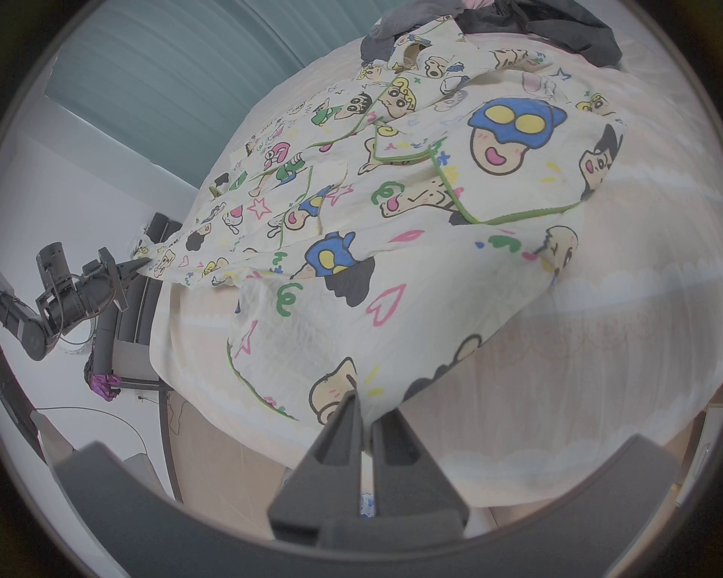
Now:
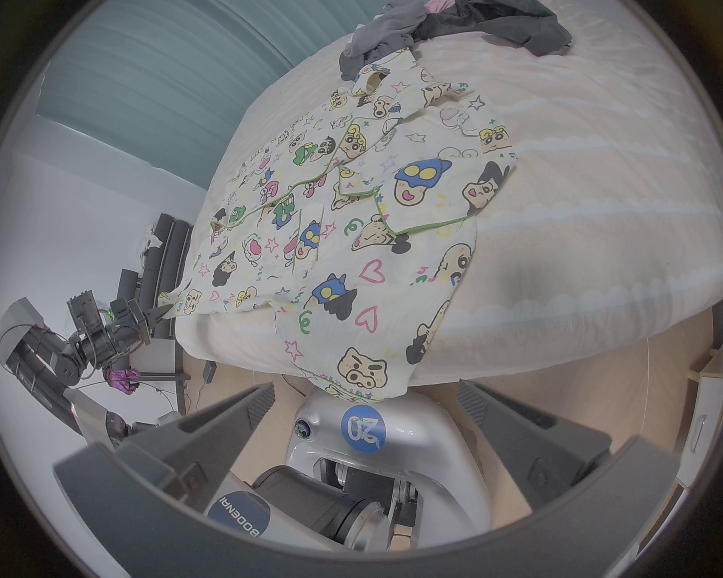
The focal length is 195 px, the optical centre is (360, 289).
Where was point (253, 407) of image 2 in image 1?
on the gripper
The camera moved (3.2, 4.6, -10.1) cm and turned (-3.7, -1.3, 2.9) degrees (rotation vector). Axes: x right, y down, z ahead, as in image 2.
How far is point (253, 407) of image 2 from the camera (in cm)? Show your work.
In image 1: it moves with the camera, so can't triangulate
Depth by eye ≈ 6.8 cm
